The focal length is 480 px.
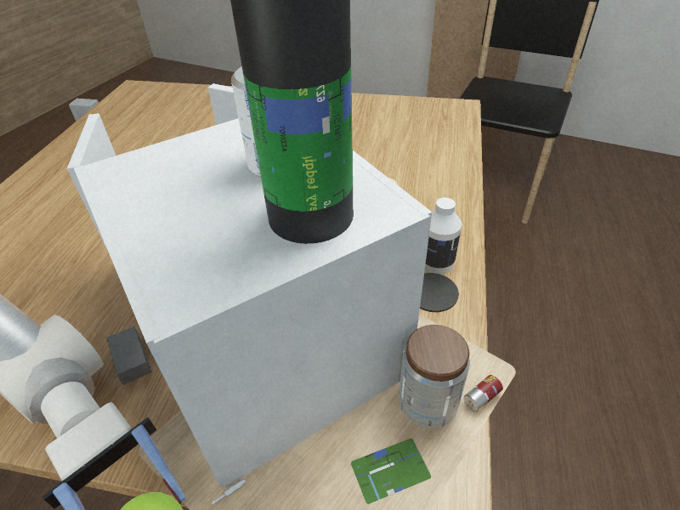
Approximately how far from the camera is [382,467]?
595 mm

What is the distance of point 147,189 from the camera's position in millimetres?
540

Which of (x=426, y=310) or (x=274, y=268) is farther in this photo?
(x=426, y=310)

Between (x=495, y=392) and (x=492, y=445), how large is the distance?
920mm

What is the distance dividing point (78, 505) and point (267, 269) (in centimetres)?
31.3

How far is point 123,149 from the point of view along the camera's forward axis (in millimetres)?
1176

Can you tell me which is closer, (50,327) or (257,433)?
(257,433)

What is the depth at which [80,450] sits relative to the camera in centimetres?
52.9

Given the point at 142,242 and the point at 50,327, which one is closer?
the point at 142,242

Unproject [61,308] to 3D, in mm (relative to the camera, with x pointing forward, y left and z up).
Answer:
(804, 466, -90)

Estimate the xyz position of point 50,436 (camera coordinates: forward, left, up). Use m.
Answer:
(0.640, 0.385, -0.242)

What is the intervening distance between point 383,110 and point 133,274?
981mm

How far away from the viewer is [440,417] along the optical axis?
23.91 inches

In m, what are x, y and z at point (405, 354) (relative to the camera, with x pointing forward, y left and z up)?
(0.588, -0.080, -0.121)

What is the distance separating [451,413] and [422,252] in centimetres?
23.0

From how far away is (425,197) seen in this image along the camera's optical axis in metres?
0.995

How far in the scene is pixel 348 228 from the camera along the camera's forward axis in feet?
1.574

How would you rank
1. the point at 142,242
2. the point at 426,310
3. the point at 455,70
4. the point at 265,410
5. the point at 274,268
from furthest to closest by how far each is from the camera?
the point at 455,70, the point at 426,310, the point at 265,410, the point at 142,242, the point at 274,268

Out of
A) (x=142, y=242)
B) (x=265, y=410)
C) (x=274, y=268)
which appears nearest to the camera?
(x=274, y=268)

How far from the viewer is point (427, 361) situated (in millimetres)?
559

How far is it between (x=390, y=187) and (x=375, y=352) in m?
0.206

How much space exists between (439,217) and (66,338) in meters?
0.561

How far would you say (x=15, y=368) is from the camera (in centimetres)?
58.8
